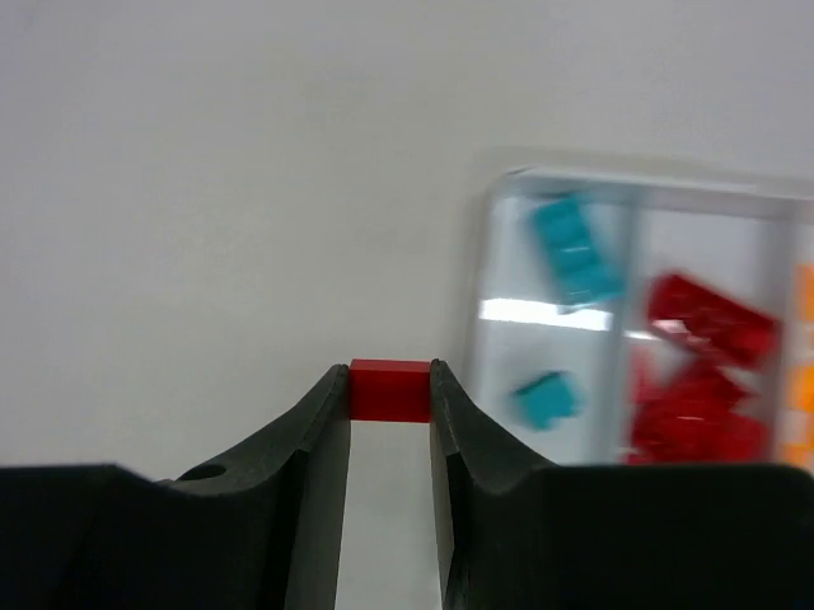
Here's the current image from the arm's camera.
- Would you be wrong to say the tiny red lego seen at (688, 314) is in neither the centre nor the right of the picture?
= yes
- If the two were slid sideways, each keeping its distance from the camera, until they overlapped in the picture, which of the red block seen at (388, 390) or the tiny red lego seen at (688, 314) would be on top?
= the red block
- Seen from the reverse side of a transparent slide of this photo, which side of the tiny red lego seen at (688, 314) is the red block seen at (388, 390) on: left or right?
= right
- Compared with the tiny red lego seen at (688, 314), does the red block seen at (388, 390) need the focus ring turned more toward infinity?
= no
